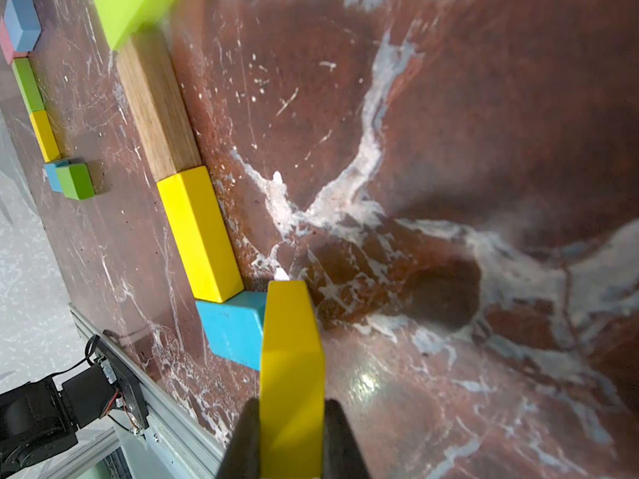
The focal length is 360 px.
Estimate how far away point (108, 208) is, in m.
0.317
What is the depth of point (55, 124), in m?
0.371
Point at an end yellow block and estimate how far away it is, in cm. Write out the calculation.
Pixel: (292, 371)
Edge pixels: (260, 380), (323, 381)
Size in the image = √((323 - 260)² + (381 - 380)²) = 63 px
Actual size ≈ 1.5 cm
Distance from the camera = focal length × actual size / size in the image = 360 × 1.5 / 63 = 8.6 cm
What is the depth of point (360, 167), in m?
0.108
